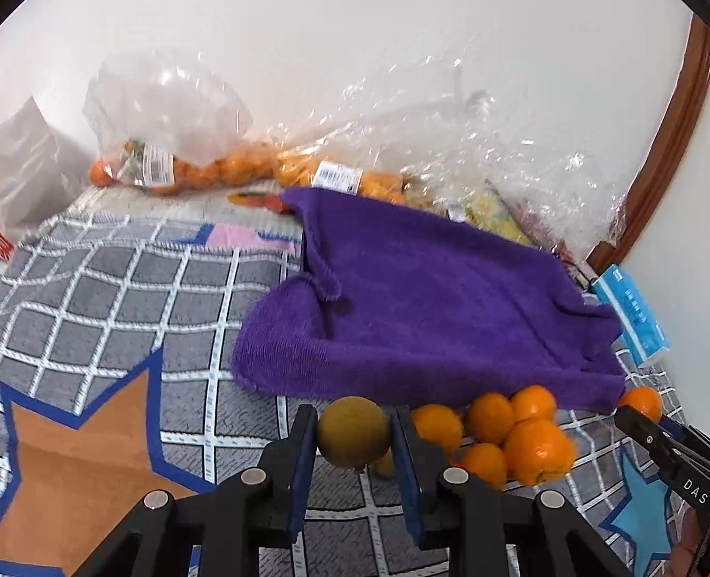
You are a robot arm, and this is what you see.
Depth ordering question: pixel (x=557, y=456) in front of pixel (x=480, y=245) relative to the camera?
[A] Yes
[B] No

A

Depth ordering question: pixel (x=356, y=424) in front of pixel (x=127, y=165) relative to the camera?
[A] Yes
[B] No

A

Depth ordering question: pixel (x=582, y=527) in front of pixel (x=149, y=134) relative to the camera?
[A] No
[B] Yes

B

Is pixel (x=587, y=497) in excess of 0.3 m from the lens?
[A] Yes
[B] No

B

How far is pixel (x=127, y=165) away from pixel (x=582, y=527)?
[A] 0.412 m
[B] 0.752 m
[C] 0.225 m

A

